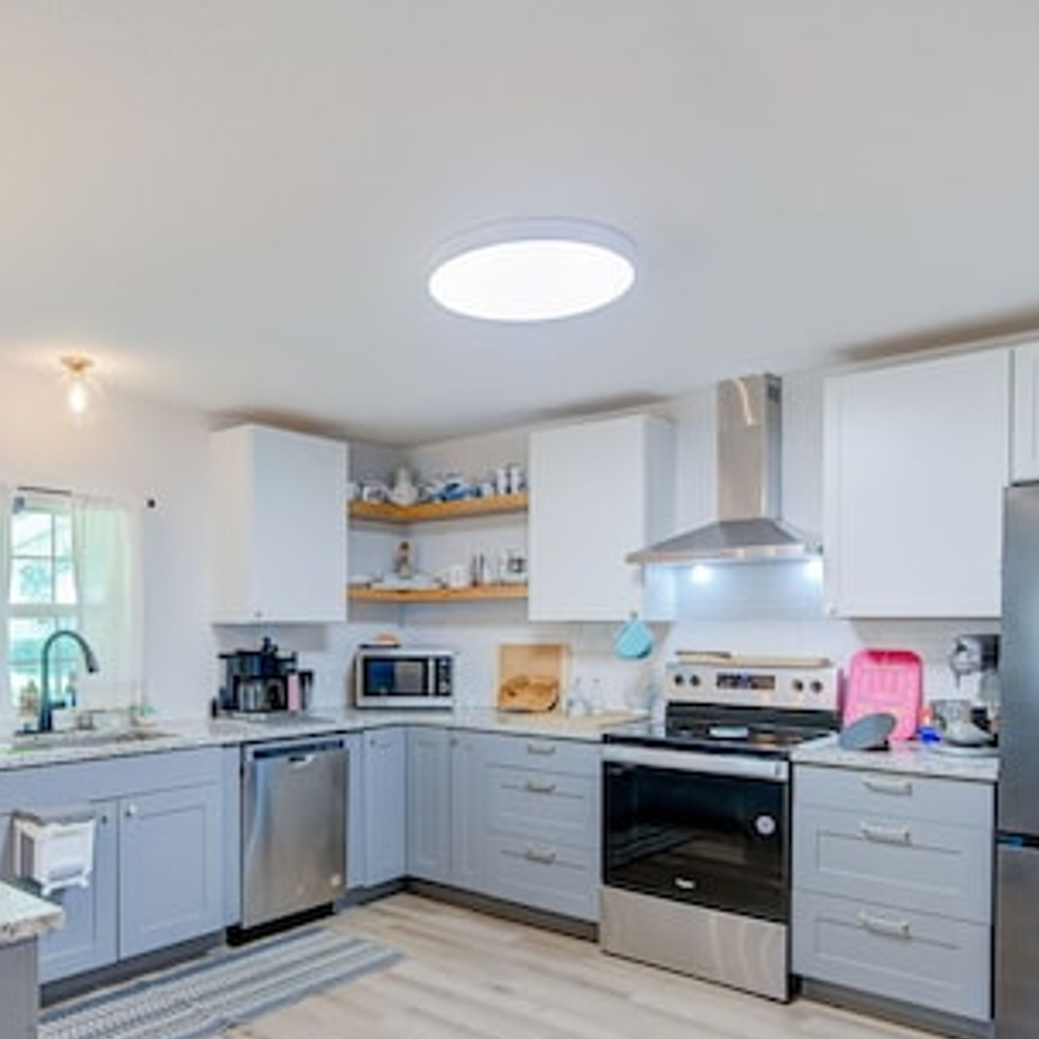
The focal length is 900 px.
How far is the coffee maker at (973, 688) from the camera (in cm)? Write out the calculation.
Endpoints: (987, 633), (987, 742)
Actual span ≈ 39.0 cm
Span in pixels = 742 - 633 = 109 px
Distance = focal length × actual span / span in pixels = 900 × 39.0 / 109 = 322.0 cm
